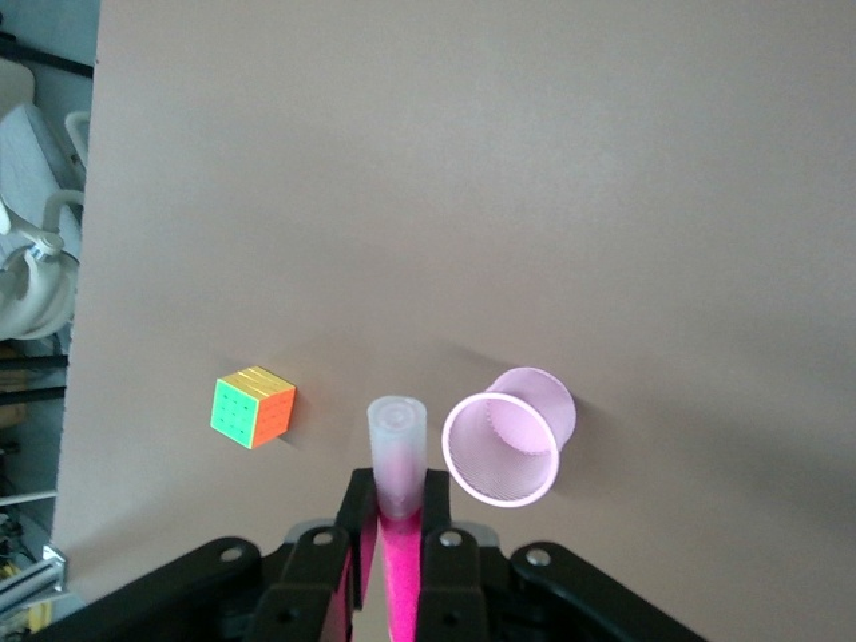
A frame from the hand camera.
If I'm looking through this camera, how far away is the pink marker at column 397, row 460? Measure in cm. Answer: Its depth is about 14.3cm.
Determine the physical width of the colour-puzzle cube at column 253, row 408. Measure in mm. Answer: I'd estimate 84mm.
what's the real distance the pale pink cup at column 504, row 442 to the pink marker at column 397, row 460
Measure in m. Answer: Estimated: 0.352m.
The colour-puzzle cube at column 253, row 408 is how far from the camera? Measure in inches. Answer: About 21.0in from the camera.
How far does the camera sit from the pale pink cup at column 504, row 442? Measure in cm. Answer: 47.9cm from the camera.
